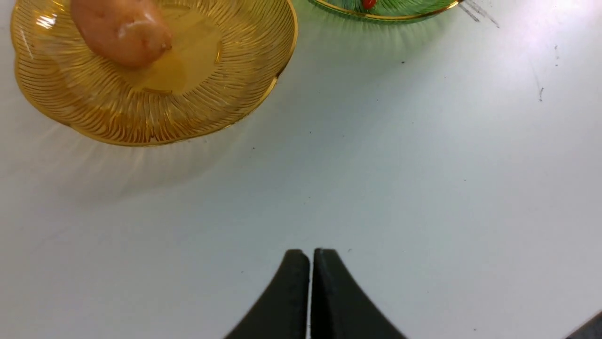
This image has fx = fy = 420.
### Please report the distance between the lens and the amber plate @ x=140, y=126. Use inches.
14.6 in

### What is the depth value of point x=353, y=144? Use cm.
39.0 cm

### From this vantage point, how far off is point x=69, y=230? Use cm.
34.7 cm

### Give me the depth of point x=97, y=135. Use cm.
33.6 cm

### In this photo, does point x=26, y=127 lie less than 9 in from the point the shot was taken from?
no

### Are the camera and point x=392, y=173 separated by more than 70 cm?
no

